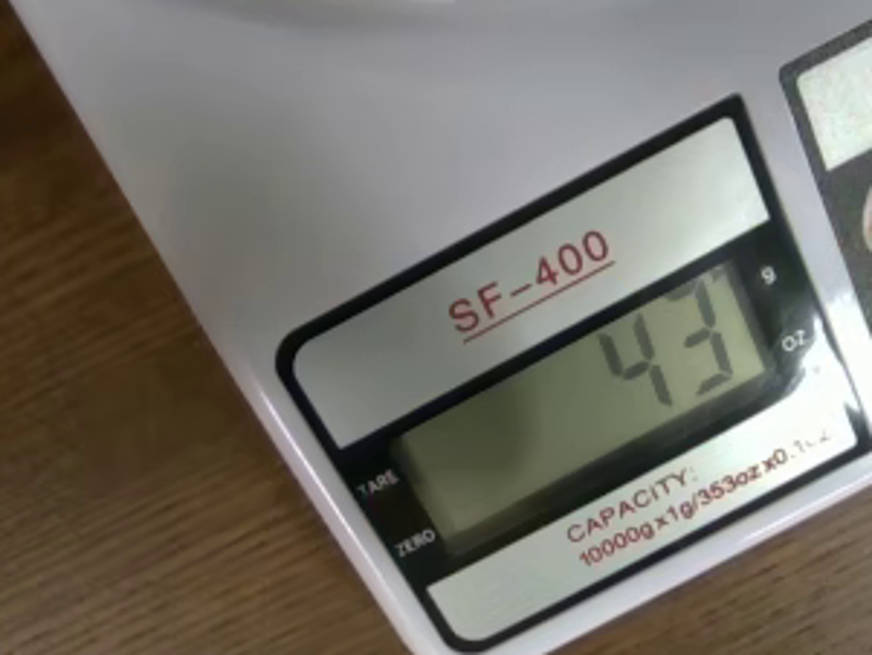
Would the display be right of centre in a horizontally flipped copy of this image?
(A) no (B) yes
Answer: A
When adding a border on one side to centre the scale at (x=670, y=155), which side gets the border, right or left?
(A) left (B) right
Answer: B
